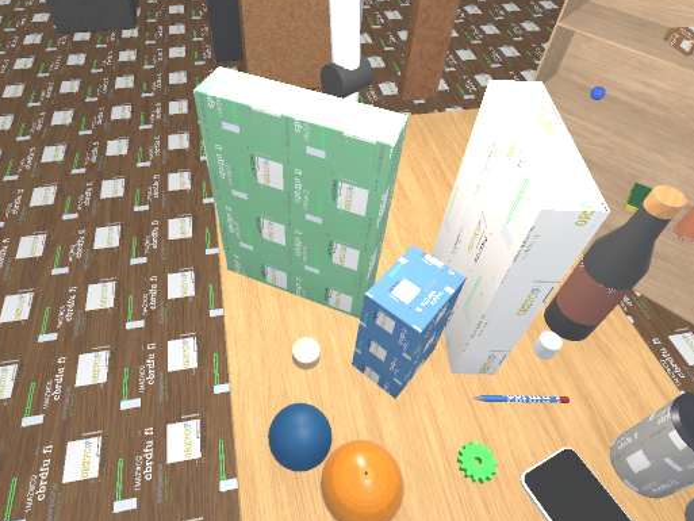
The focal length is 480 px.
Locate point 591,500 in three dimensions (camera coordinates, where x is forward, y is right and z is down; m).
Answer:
(0.520, 0.249, 0.245)

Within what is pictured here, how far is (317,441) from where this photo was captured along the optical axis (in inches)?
18.90

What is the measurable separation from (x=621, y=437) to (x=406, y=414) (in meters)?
0.227

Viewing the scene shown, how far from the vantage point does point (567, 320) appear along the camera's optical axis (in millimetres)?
623

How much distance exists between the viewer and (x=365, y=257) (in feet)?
1.774

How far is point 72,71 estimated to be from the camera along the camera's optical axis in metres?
2.081

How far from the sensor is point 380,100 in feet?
6.850

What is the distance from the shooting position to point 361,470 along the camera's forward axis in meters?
0.453

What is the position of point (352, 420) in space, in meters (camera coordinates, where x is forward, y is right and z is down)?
(0.556, 0.005, 0.182)

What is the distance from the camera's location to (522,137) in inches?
17.05

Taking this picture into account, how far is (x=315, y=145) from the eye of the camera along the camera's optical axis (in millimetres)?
445

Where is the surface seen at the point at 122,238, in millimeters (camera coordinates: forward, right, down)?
(1507, -728, -70)

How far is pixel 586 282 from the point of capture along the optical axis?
573mm

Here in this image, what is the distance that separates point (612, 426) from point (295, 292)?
15.97 inches

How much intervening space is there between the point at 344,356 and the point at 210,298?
887mm
